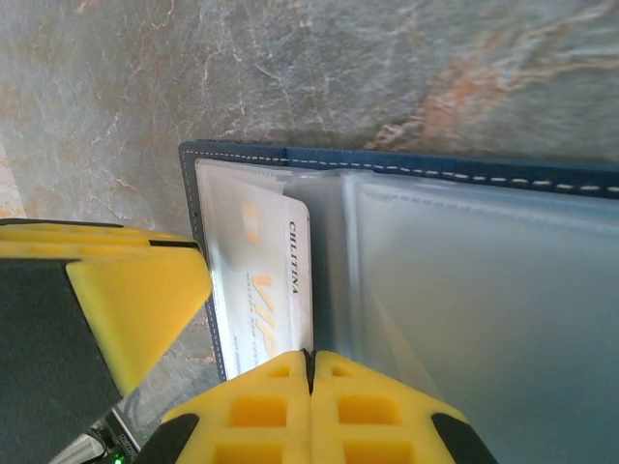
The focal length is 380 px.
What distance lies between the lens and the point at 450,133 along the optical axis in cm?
6.8

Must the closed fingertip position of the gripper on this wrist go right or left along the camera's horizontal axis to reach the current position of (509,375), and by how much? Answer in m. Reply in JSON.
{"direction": "right", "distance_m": 0.036}

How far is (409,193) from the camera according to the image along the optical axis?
7.4cm

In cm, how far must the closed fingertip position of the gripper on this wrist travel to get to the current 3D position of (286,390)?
2.4

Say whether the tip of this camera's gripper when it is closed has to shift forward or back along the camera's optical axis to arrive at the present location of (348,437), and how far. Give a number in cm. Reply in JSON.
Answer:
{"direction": "back", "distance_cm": 3.7}

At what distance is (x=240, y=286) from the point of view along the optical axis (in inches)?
4.98

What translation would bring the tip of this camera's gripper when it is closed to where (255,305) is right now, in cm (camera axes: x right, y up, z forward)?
(-1.9, 1.0, 2.8)

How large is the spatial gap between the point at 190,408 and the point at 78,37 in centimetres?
19.1

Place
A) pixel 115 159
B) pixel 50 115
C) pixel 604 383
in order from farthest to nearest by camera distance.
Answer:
pixel 50 115
pixel 115 159
pixel 604 383

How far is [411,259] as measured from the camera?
7.8cm

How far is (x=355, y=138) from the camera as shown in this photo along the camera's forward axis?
3.27 inches

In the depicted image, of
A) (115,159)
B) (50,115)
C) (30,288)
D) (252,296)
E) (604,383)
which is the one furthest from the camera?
(50,115)

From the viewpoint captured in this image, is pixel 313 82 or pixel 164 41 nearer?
pixel 313 82

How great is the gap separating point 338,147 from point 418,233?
2.8 centimetres

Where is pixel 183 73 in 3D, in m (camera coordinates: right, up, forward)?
(-0.043, 0.051, 0.124)

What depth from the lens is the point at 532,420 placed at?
70 mm

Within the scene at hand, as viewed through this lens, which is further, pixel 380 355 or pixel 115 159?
pixel 115 159

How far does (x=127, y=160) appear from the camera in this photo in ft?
0.59

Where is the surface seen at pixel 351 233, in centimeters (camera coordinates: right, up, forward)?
(0.9, -0.1, 8.8)

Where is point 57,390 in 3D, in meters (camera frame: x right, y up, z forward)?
(-0.058, -0.036, 0.084)

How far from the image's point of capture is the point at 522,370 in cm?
6.8

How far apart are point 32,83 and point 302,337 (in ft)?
0.95

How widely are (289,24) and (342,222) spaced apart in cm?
4.7

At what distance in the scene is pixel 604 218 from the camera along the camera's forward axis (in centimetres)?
5.4

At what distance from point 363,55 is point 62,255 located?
0.08 metres

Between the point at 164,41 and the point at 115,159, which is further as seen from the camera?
the point at 115,159

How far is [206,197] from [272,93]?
49 millimetres
